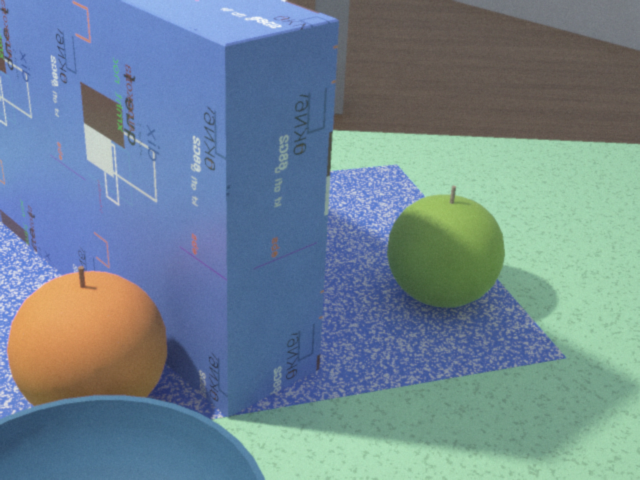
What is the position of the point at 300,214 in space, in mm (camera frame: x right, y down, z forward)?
(-9, -12, 411)

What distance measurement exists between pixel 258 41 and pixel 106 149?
0.125 meters

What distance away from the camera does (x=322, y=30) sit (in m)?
0.374

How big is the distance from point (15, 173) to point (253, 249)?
213 millimetres

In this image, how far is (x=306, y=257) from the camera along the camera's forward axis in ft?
1.397

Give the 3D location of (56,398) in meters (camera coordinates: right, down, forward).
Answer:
(-0.114, 0.069, 0.395)

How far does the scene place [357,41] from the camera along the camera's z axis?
3.619 m

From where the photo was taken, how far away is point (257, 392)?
1.451 ft

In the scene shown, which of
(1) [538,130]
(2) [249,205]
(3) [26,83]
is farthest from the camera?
(1) [538,130]

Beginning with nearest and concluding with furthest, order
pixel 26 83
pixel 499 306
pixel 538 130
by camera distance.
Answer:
pixel 26 83
pixel 499 306
pixel 538 130

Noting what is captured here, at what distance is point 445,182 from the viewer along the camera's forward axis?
667 mm

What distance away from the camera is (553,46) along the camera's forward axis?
3.677 m

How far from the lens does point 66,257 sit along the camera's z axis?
0.523 metres

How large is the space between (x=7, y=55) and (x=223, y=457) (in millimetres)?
262

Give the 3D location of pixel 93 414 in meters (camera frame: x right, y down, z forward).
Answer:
(-0.097, 0.075, 0.389)

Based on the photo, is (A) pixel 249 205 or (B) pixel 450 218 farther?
(B) pixel 450 218

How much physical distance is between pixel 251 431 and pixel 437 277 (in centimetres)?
13.4

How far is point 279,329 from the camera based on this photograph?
1.424ft

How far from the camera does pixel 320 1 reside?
2767mm

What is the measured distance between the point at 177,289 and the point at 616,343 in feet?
0.801

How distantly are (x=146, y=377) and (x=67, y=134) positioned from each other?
0.142 meters

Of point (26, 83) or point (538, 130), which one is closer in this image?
point (26, 83)

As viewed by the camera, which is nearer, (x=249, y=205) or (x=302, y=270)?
(x=249, y=205)
